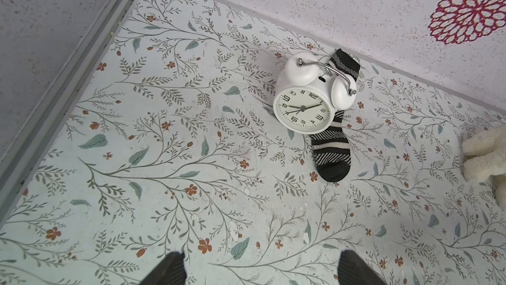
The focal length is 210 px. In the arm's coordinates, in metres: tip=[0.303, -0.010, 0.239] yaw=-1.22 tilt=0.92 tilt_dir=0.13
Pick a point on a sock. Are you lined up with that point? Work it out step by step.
Sock: at (330, 141)
Where the gripper would land if it went straight down: (220, 250)
Gap right in the image: about 0.188 m
Gap up in the image: about 0.174 m
Image right, in the arm's axes = (cos(yaw), sin(yaw)) = (cos(-1.22), sin(-1.22)) = (0.344, -0.939)
Image up, in the arm's axes = (-sin(yaw), cos(yaw)) = (0.939, 0.344)
Move = gap right * image right + gap up * image up = 0.188 * (0.344, -0.939) + 0.174 * (0.939, 0.344) = (0.228, -0.117) m
New position = tip + move = (0.303, -0.010) + (0.228, -0.117) = (0.531, -0.127) m
Length of the move = sqrt(0.228^2 + (-0.117)^2) = 0.256 m
Lined up (within 0.02 m)? 0.256 >= 0.02, so no
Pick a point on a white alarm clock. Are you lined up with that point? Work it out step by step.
White alarm clock: at (312, 93)
Where the gripper would land if it went straight down: (220, 250)
Gap right in the image: about 0.105 m
Gap up in the image: about 0.195 m
Image right, in the arm's axes = (cos(yaw), sin(yaw)) = (cos(-1.22), sin(-1.22)) = (0.344, -0.939)
Image up, in the arm's axes = (-sin(yaw), cos(yaw)) = (0.939, 0.344)
Move = gap right * image right + gap up * image up = 0.105 * (0.344, -0.939) + 0.195 * (0.939, 0.344) = (0.219, -0.032) m
New position = tip + move = (0.303, -0.010) + (0.219, -0.032) = (0.522, -0.042) m
Length of the move = sqrt(0.219^2 + (-0.032)^2) = 0.221 m
Lined up (within 0.02 m)? 0.221 >= 0.02, so no
